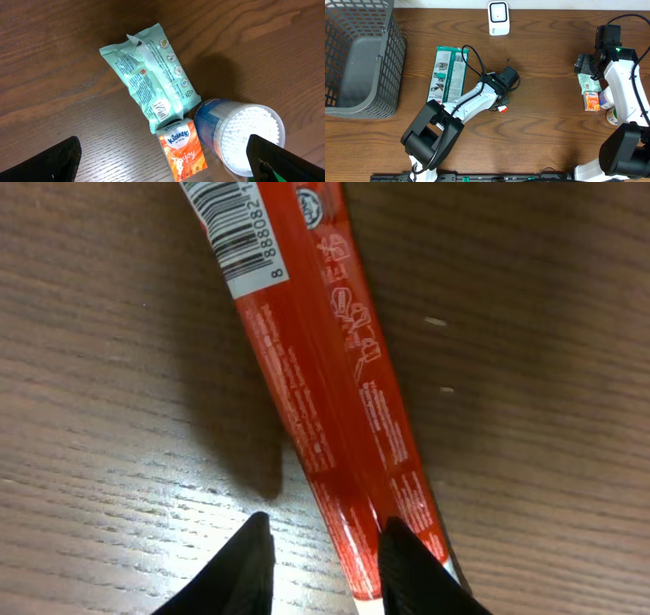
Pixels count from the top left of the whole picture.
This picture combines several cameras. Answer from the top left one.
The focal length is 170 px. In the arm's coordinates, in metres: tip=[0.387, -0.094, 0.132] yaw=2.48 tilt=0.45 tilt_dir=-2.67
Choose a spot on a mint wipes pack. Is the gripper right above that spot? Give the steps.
Mint wipes pack: at (150, 76)
Spot straight below the gripper: (142, 114)
Offset right in the image ≈ 0.008 m
Offset up in the image ≈ 0.051 m
Image right, in the arm's axes = (cos(yaw), sin(yaw)) = (cos(2.48), sin(2.48)) = (-0.789, 0.614)
Image up, in the arm's axes = (-sin(yaw), cos(yaw)) = (-0.614, -0.789)
Move = offset right × image right + offset up × image up = 0.008 × (-0.789, 0.614) + 0.051 × (-0.614, -0.789) = (-0.038, -0.035) m
Target = tip + move = (0.387, -0.094) + (-0.038, -0.035) = (0.349, -0.129) m
Length of the move = √((-0.038)² + (-0.035)²) = 0.052 m
Lined up (within 0.02 m)? 0.052 ≥ 0.02, so no
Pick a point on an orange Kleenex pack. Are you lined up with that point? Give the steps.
Orange Kleenex pack: at (181, 146)
Spot straight below the gripper: (142, 114)
Offset right in the image ≈ 0.050 m
Offset up in the image ≈ -0.041 m
Image right, in the arm's axes = (cos(yaw), sin(yaw)) = (cos(2.48), sin(2.48)) = (-0.789, 0.614)
Image up, in the arm's axes = (-sin(yaw), cos(yaw)) = (-0.614, -0.789)
Move = offset right × image right + offset up × image up = 0.050 × (-0.789, 0.614) + (-0.041) × (-0.614, -0.789) = (-0.014, 0.063) m
Target = tip + move = (0.387, -0.094) + (-0.014, 0.063) = (0.373, -0.031) m
Length of the move = √((-0.014)² + 0.063²) = 0.065 m
Lined up (within 0.02 m)? 0.065 ≥ 0.02, so no
